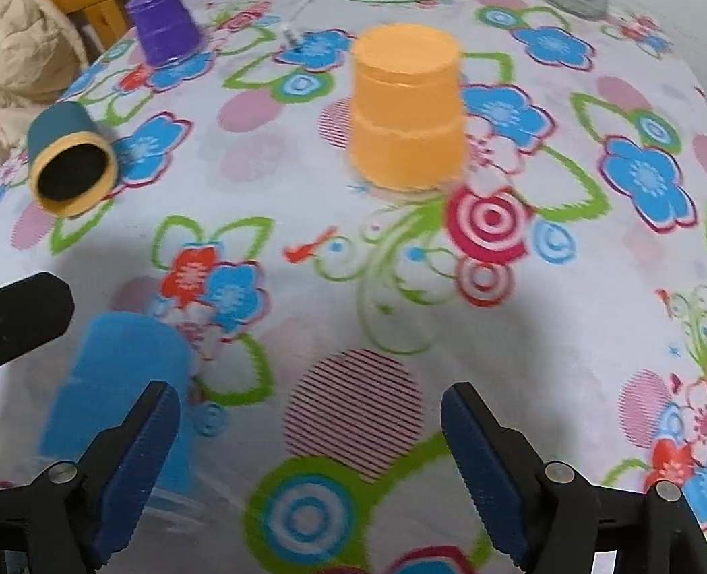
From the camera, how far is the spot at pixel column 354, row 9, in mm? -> The depth is 362 millimeters.
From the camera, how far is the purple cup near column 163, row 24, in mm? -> The depth is 309 millimeters.
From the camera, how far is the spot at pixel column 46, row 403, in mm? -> The depth is 183 millimeters.
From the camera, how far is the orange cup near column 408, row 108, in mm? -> The depth is 177 millimeters.
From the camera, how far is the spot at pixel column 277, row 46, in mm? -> The depth is 336 millimeters.
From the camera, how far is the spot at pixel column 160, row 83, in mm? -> The depth is 332 millimeters.
